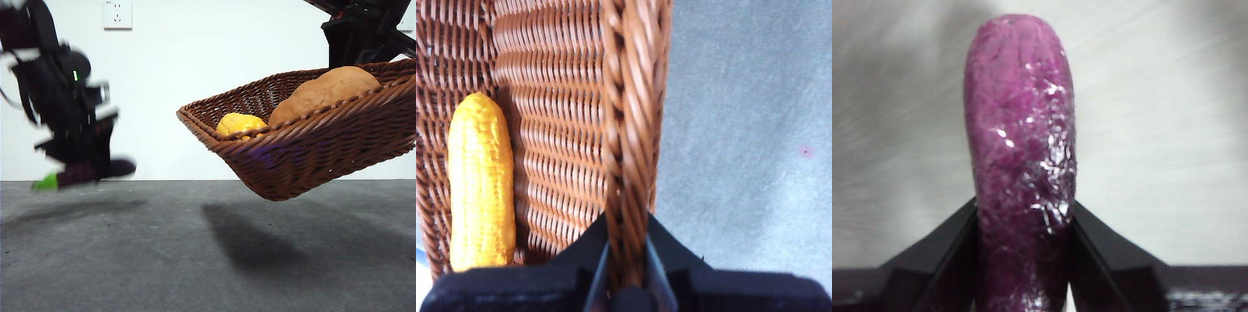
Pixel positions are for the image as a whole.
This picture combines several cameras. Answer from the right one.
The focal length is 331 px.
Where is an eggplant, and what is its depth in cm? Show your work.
Position in the image: (1020, 158)
Edge pixels: (973, 165), (1076, 161)
Size in the image = sqrt((1076 - 973)^2 + (165 - 161)^2) = 103 px
Physical size ≈ 3.0 cm
Depth = focal length * physical size / size in the image = 331 * 3.0 / 103 = 9.6 cm
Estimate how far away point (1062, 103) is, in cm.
9.2
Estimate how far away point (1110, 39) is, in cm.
19.7
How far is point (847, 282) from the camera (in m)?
0.055
